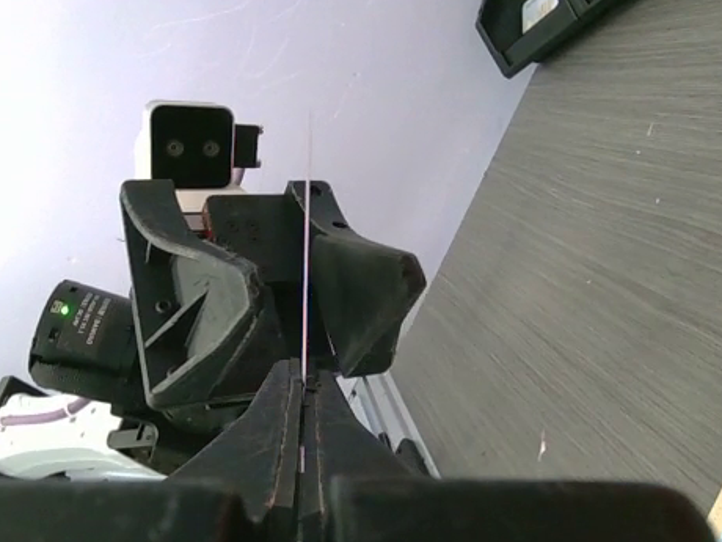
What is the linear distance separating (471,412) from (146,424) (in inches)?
11.72

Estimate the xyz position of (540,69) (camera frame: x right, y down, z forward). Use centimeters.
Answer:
(18.7, -20.9, 66.8)

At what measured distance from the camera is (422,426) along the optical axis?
2.042 ft

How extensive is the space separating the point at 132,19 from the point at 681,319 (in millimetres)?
599

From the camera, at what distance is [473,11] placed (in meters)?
0.72

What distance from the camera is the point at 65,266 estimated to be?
0.72 m

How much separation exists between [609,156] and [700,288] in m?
0.16

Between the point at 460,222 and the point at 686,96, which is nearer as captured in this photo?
the point at 686,96

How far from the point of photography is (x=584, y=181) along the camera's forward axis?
1.699 ft

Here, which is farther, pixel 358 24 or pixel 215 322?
pixel 358 24

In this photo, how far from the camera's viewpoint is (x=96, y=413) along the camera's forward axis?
1.356 ft

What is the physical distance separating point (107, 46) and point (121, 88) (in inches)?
1.78

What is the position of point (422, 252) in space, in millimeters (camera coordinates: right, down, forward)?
(77, -23, 792)

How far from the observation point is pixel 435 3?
2.339ft

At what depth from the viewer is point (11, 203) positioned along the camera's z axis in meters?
0.69

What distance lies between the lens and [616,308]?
16.84 inches

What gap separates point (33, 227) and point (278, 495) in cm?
73.6

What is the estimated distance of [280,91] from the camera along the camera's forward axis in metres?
0.71

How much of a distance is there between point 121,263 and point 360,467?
2.320 feet

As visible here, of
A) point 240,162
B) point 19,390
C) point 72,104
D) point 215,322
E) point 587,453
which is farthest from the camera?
point 72,104

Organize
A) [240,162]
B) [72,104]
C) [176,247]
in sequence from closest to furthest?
[176,247], [240,162], [72,104]

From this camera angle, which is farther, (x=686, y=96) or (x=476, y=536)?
(x=686, y=96)

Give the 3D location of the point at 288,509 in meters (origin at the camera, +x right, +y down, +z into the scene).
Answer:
(-0.008, 0.027, 0.067)
